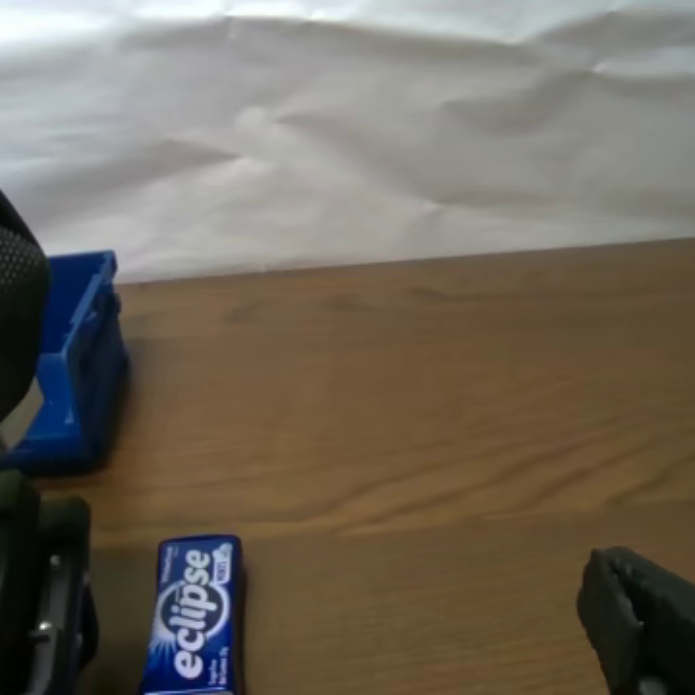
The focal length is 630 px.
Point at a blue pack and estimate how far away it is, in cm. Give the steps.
Pixel: (201, 580)
Edge pixels: (156, 613), (241, 616)
Size in the image = sqrt((241 - 156)^2 + (616 - 613)^2) = 85 px
Real size ≈ 3.4 cm
Distance = focal length * real size / size in the image = 630 * 3.4 / 85 = 25.2 cm
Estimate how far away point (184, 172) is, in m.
0.562
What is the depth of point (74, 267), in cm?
46.3
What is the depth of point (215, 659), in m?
0.238
